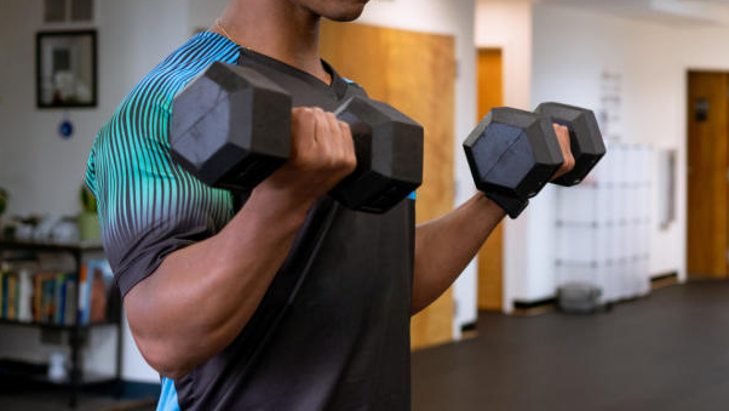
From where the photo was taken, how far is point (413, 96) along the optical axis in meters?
8.48

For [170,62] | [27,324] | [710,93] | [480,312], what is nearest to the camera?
[170,62]

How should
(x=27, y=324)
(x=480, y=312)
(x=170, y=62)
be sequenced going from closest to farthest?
(x=170, y=62) < (x=27, y=324) < (x=480, y=312)

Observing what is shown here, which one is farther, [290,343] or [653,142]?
[653,142]

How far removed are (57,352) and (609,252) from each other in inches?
211

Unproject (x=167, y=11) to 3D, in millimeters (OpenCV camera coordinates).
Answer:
(-1035, -1023, 6943)

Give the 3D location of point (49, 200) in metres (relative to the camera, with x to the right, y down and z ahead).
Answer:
(-1.74, -0.03, 7.28)

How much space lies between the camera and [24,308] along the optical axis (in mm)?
6864

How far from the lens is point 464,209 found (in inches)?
58.9

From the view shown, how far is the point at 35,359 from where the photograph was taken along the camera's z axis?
740 centimetres

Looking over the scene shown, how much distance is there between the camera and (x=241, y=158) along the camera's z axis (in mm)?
944

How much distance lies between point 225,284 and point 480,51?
9963 mm

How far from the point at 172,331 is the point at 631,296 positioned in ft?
35.3

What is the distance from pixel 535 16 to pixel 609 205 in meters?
1.72

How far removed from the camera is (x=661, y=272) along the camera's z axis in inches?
512

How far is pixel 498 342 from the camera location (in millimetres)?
9051

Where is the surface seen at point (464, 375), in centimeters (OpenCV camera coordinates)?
(60, 102, 773)

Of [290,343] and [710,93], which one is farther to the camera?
[710,93]

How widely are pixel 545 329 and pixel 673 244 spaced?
13.0 ft

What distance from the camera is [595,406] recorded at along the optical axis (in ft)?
22.2

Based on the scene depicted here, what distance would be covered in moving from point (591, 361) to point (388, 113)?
738 centimetres

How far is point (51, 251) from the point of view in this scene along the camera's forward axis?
7117mm

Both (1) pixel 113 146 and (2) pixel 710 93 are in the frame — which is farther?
(2) pixel 710 93
